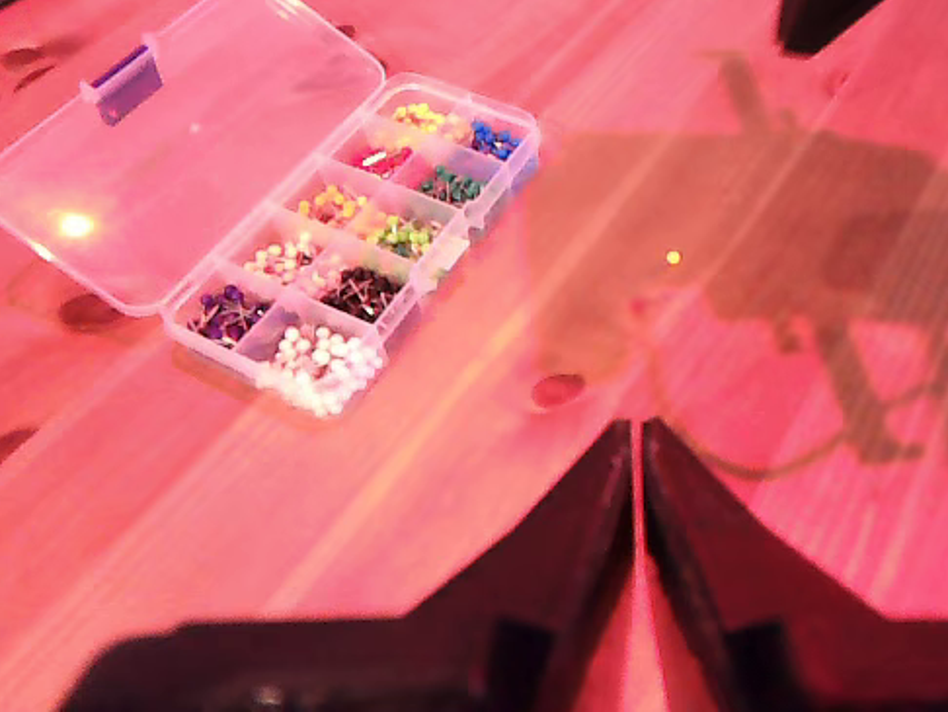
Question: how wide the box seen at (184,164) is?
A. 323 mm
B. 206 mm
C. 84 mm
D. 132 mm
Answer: D.

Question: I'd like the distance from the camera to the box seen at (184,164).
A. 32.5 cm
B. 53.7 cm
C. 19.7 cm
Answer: A.

